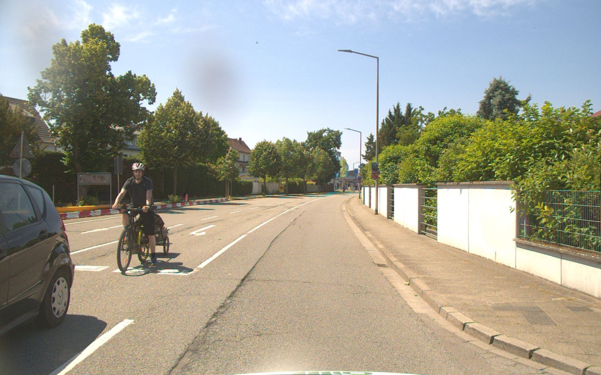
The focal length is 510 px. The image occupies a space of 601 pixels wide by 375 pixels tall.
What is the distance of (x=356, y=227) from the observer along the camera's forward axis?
2046cm

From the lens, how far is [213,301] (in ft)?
22.4

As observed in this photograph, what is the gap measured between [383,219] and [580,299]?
16.5 meters

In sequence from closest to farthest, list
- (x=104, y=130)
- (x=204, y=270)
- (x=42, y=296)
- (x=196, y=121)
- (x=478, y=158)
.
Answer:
(x=42, y=296) → (x=204, y=270) → (x=478, y=158) → (x=104, y=130) → (x=196, y=121)

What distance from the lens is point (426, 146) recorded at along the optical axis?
16215 mm

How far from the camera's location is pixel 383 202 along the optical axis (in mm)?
25786

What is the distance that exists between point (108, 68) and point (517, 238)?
30.6m

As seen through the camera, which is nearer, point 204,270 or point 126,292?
point 126,292

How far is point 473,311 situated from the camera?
6416 millimetres

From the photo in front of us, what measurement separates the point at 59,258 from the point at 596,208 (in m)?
7.08

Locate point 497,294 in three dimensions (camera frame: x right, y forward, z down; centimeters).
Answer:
(276, 728, 152)

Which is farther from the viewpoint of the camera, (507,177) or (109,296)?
(507,177)

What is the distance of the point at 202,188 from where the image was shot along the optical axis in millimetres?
57627

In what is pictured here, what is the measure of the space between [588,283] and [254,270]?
17.7 feet

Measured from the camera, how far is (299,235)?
16.2m

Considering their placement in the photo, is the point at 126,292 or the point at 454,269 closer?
the point at 126,292

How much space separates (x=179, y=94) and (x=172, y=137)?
11.9 ft

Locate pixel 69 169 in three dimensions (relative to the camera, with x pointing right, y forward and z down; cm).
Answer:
(-1669, 3582, -102)

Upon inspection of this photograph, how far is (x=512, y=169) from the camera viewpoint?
9.58 m

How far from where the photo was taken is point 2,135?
28.6m

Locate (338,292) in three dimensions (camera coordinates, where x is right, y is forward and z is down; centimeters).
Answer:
(50, 765, 156)

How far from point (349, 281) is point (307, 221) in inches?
541

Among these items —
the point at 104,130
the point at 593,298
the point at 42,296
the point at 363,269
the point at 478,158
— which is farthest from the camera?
the point at 104,130
